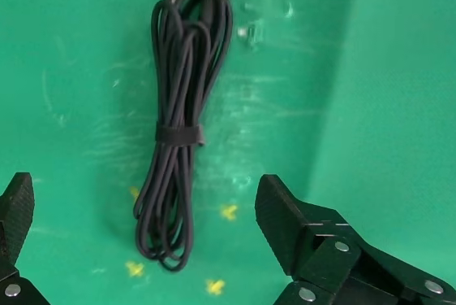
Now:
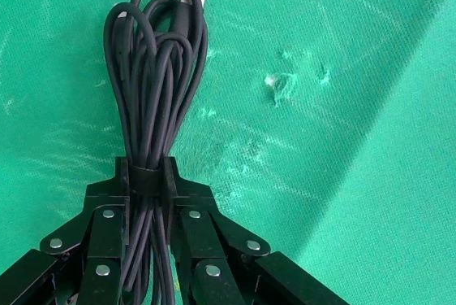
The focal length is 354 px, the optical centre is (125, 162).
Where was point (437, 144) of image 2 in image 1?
[420, 26]
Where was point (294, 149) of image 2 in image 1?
[282, 78]
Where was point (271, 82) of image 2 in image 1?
[243, 32]
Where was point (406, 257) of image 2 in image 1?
[423, 135]
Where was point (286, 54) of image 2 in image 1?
[247, 5]
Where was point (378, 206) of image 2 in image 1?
[379, 100]
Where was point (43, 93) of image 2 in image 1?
[80, 105]
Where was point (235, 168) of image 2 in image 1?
[238, 110]
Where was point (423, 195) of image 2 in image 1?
[422, 76]
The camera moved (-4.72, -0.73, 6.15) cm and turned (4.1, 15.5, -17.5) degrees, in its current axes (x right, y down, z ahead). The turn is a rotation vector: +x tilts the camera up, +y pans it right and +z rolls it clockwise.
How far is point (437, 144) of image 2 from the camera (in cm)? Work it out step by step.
Match in image 1: (420, 26)
Lens distortion: small
Corrected for the turn = (420, 26) rotated by (-4.1, -15.5, 17.5) degrees = (300, 138)
Disparity in x = 300 − 437 = -137 px
Pixels from centre = 300 − 125 = 175 px
Depth = (focal length × move right − pixels from centre × move ahead) / disparity = (354 × (-4.72) − 175 × 6.15) / (-137) = (-1670.88 − 1076.25) / (-137) = -2747.13 / (-137) = 20.1 cm
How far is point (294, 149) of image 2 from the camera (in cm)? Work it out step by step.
Match in image 1: (282, 78)
Lens distortion: small
Corrected for the turn = (282, 78) rotated by (-4.1, -15.5, 17.5) degrees = (190, 142)
Disparity in x = 190 − 294 = -104 px
Pixels from centre = 190 − 125 = 65 px
Depth = (focal length × move right − pixels from centre × move ahead) / disparity = (354 × (-4.72) − 65 × 6.15) / (-104) = (-1670.88 − 399.75) / (-104) = -2070.63 / (-104) = 19.9 cm
